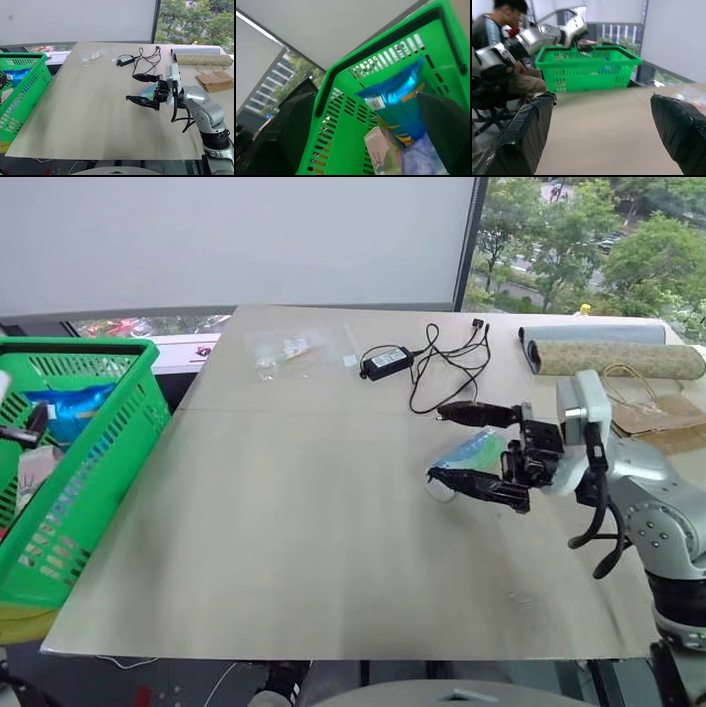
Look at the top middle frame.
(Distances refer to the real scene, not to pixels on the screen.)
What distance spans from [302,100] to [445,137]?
0.251 feet

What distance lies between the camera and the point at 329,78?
0.32m

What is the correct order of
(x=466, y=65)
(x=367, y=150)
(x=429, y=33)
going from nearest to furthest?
(x=466, y=65) < (x=429, y=33) < (x=367, y=150)

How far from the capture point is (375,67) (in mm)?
292

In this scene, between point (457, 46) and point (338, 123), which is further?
point (338, 123)

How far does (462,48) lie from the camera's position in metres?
0.13

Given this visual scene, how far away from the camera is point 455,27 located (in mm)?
147

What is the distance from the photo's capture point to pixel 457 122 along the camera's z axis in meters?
0.06

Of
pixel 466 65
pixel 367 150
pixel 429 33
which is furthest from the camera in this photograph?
pixel 367 150

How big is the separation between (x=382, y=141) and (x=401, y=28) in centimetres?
18.8

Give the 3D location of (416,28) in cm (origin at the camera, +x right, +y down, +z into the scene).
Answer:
(9.1, -8.4, 20.3)

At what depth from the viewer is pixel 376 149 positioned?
25.2 centimetres

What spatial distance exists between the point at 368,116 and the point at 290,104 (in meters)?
0.29

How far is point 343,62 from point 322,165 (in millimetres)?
197

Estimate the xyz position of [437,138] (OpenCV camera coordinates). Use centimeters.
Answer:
(4.6, 2.7, 7.7)

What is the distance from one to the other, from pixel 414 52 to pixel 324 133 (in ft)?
0.68

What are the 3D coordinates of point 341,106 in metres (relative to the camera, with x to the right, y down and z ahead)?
(-0.025, 0.039, 0.312)

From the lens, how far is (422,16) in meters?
0.19

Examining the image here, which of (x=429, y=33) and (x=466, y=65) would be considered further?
(x=429, y=33)

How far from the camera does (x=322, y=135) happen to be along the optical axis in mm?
256

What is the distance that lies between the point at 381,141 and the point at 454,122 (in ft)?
0.67

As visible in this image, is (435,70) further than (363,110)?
No

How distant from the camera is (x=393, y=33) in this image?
224 mm
